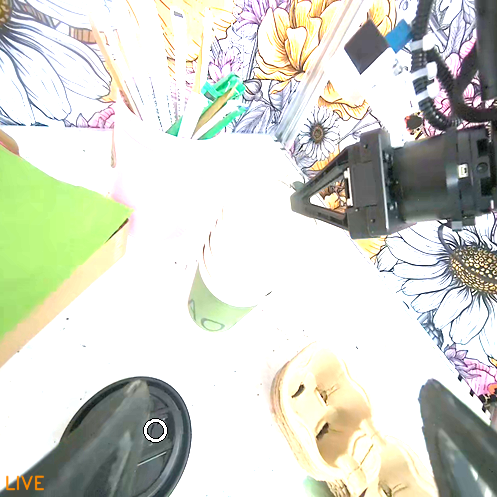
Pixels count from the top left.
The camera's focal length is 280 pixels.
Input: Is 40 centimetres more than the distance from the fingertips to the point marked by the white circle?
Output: yes
